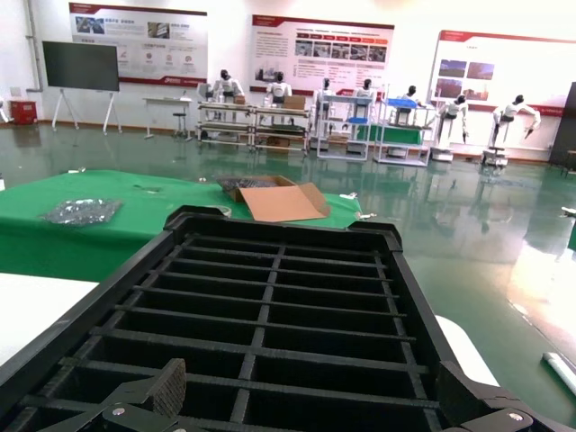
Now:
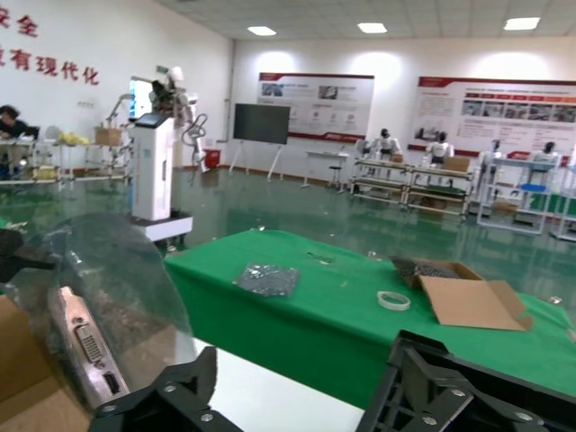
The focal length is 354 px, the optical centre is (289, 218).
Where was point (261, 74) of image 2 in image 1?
[71, 4]
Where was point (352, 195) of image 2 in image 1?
[200, 142]
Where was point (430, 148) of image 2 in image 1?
[270, 89]
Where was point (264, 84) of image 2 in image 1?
[77, 17]
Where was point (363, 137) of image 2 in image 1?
[204, 80]
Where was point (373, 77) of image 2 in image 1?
[206, 14]
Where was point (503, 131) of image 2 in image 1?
[332, 71]
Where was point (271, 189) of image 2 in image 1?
[109, 143]
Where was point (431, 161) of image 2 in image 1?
[272, 101]
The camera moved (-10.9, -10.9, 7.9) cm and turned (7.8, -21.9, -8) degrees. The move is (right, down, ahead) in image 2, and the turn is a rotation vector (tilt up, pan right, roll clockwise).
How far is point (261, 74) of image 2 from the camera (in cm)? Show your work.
Match in image 1: (71, 4)
Lens distortion: small
With the camera's turn undone = (71, 4) rotated by (-7.8, 21.9, 8) degrees = (258, 72)
Disparity in x = 258 - 261 = -3 px, too small to triangulate
Estimated depth ≈ 771.1 cm
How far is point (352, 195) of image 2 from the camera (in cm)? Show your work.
Match in image 1: (200, 142)
Lens distortion: small
With the camera's turn undone = (200, 142) rotated by (-7.8, 21.9, 8) degrees = (345, 191)
Disparity in x = 345 - 352 = -7 px, too small to triangulate
Estimated depth ≈ 687.1 cm
